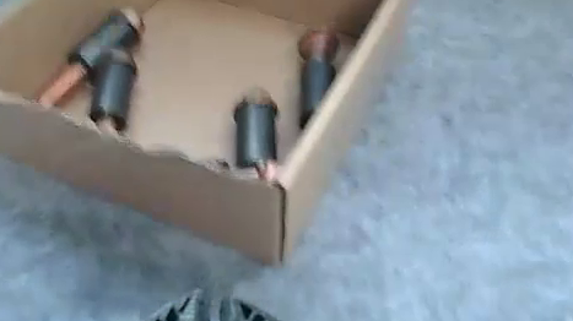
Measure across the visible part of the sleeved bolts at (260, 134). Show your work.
Physical size ≈ 1.7 cm
Opposite edges: (235, 134), (274, 135)
Size in the image = √((274 - 235)² + (135 - 134)²) = 39 px
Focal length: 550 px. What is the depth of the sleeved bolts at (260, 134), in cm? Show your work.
Depth = focal length × physical size / size in the image = 550 × 1.7 / 39 = 24.0 cm
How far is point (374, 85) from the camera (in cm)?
25.0
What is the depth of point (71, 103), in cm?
27.3
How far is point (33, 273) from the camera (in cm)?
21.4
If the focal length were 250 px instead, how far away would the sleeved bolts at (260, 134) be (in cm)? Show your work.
Depth = focal length × physical size / size in the image = 250 × 1.7 / 39 = 10.9 cm
